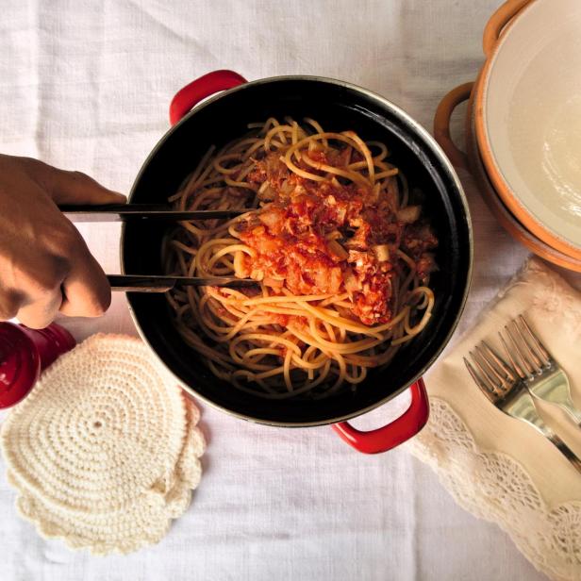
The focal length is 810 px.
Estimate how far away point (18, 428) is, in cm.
57.9
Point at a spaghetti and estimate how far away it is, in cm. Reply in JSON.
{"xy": [301, 261], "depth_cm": 51.4}
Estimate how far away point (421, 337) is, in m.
0.527
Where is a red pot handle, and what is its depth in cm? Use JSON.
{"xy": [392, 428], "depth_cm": 52.5}
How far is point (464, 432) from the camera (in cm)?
56.9
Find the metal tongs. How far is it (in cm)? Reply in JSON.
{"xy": [153, 215], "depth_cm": 50.8}
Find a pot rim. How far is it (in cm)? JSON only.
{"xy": [427, 142], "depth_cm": 51.1}
